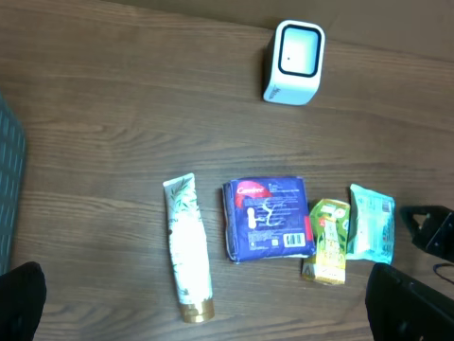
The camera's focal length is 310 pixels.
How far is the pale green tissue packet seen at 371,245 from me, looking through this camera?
The depth of the pale green tissue packet seen at 371,245 is 51.2cm.
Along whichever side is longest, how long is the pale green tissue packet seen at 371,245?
End to end, the pale green tissue packet seen at 371,245 spans about 12.2cm.
